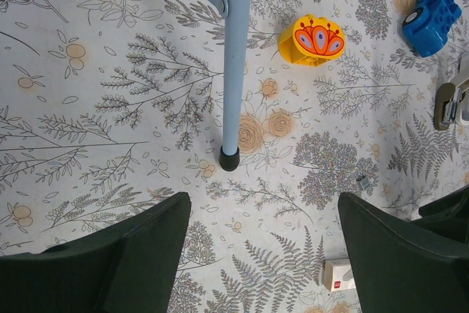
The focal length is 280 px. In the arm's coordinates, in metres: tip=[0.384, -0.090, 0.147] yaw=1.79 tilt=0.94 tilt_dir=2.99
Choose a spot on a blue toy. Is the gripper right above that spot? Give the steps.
Blue toy: at (432, 19)
Going straight down, the gripper lands at: (206, 176)
Error right in the picture ≈ 0.271 m
Error up in the picture ≈ 0.189 m
Picture right, in the arm's axes = (cos(yaw), sin(yaw)) = (cos(1.79), sin(1.79)) = (-0.217, 0.976)
Picture up, in the arm's axes = (-sin(yaw), cos(yaw)) = (-0.976, -0.217)
Move = error right × picture right + error up × picture up = 0.271 × (-0.217, 0.976) + 0.189 × (-0.976, -0.217) = (-0.243, 0.223) m
New position = tip + move = (0.384, -0.090) + (-0.243, 0.223) = (0.141, 0.133) m
Distance to move = √((-0.243)² + 0.223²) = 0.330 m
Lined up (within 0.02 m)? 0.330 ≥ 0.02, so no
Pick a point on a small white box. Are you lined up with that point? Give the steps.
Small white box: at (338, 272)
Going straight down, the gripper lands at: (206, 176)
Error right in the picture ≈ 0.150 m
Error up in the picture ≈ -0.116 m
Picture right, in the arm's axes = (cos(yaw), sin(yaw)) = (cos(1.79), sin(1.79)) = (-0.217, 0.976)
Picture up, in the arm's axes = (-sin(yaw), cos(yaw)) = (-0.976, -0.217)
Move = error right × picture right + error up × picture up = 0.150 × (-0.217, 0.976) + (-0.116) × (-0.976, -0.217) = (0.081, 0.172) m
New position = tip + move = (0.384, -0.090) + (0.081, 0.172) = (0.465, 0.082) m
Distance to move = √(0.081² + 0.172²) = 0.190 m
Lined up (within 0.02 m)? 0.190 ≥ 0.02, so no
